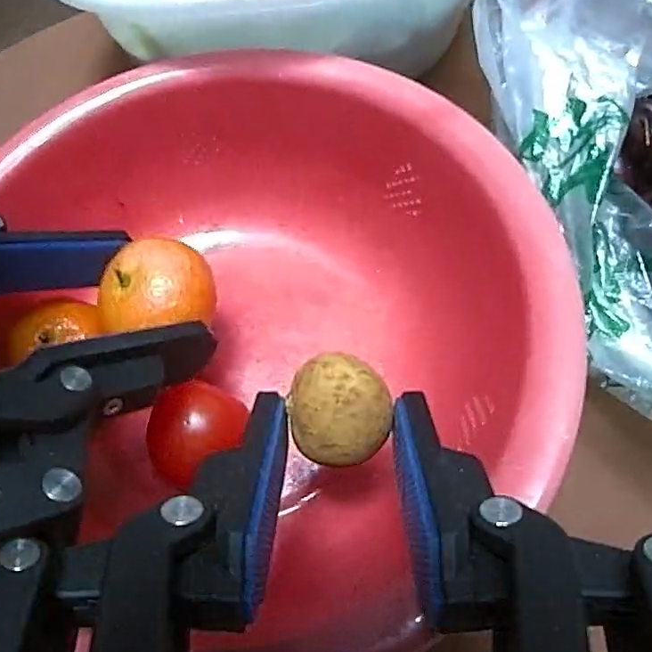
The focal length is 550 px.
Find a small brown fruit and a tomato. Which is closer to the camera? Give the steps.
Small brown fruit: at (341, 408), depth ≈ 11.4 cm
Tomato: at (194, 428), depth ≈ 14.0 cm
Depths: 11.4 < 14.0
Closer to the camera: small brown fruit
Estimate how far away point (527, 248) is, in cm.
13.5
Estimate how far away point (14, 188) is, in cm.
16.3
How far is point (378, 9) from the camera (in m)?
0.180
